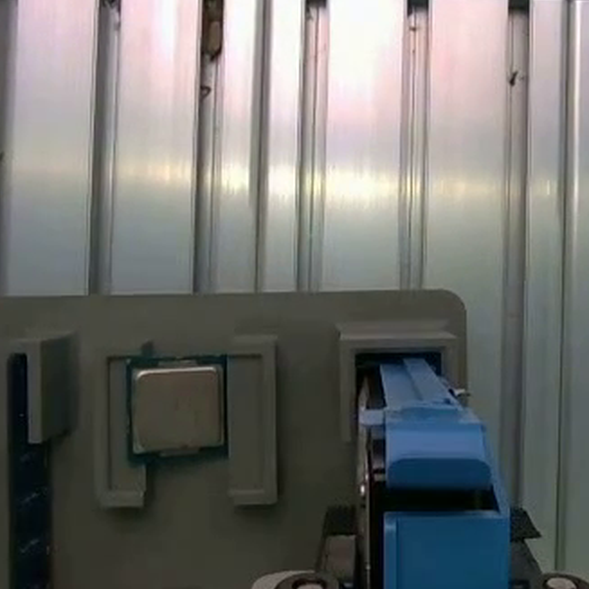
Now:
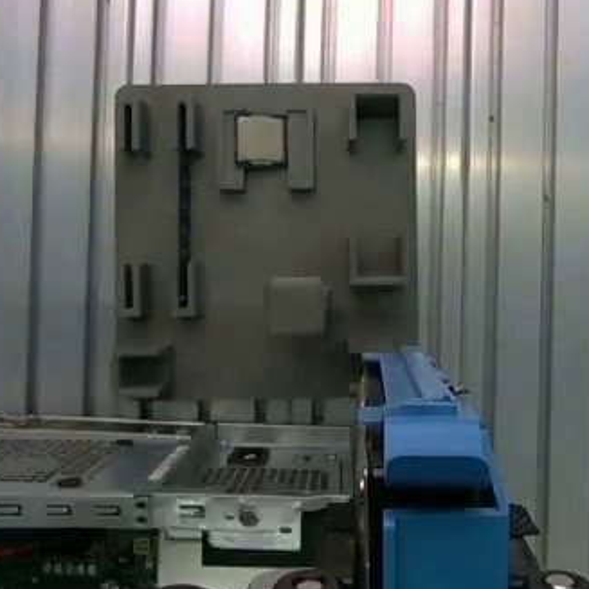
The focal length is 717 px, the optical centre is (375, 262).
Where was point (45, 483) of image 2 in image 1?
out of view
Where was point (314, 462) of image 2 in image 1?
out of view
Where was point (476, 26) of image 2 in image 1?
[580, 175]
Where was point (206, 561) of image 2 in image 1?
out of view
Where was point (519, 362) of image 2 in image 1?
out of view
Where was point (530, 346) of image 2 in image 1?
out of view
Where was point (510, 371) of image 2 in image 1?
out of view
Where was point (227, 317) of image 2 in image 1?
out of view
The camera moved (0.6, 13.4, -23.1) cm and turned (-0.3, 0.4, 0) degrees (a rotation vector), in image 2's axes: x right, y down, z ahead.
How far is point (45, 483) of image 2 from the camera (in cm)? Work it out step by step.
Same point in image 1: out of view, so can't triangulate
Depth by eye ≈ 33.6 cm
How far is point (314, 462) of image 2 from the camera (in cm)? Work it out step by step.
Same point in image 1: out of view, so can't triangulate
Depth by eye ≈ 44.6 cm
